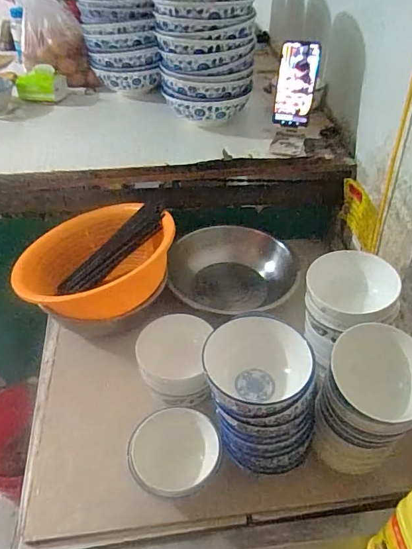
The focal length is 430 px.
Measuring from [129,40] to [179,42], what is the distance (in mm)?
248

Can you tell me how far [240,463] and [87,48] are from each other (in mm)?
1048

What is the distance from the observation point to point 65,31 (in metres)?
1.13

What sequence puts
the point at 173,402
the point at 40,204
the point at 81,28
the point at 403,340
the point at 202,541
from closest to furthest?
the point at 403,340
the point at 202,541
the point at 173,402
the point at 40,204
the point at 81,28

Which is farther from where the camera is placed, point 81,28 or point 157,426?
point 81,28

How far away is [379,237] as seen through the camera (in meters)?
0.81

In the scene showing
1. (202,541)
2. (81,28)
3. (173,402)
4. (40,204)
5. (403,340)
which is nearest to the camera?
(403,340)

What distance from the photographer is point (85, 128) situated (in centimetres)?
109.0

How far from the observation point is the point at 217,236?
95.7 centimetres

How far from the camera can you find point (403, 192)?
0.72m

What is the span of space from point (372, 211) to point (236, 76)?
1.311 ft

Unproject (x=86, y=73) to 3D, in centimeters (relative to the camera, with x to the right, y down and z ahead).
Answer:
(-31.7, -53.3, 116.1)

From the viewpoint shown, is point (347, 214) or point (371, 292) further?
point (347, 214)

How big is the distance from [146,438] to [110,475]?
7.3cm

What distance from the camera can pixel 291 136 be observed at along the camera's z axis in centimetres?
93.8

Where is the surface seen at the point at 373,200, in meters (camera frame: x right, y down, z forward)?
(0.320, -0.140, 0.817)

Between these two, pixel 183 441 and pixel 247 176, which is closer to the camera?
pixel 183 441

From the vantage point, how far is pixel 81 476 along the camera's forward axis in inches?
24.35

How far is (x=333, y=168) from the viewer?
918 mm

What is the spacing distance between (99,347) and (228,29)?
656 millimetres

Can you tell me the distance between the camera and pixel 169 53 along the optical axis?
0.89m

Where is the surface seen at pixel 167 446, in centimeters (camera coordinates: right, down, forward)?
(-5.3, 24.3, 60.6)

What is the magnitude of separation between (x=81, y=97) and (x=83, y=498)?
1.02 meters
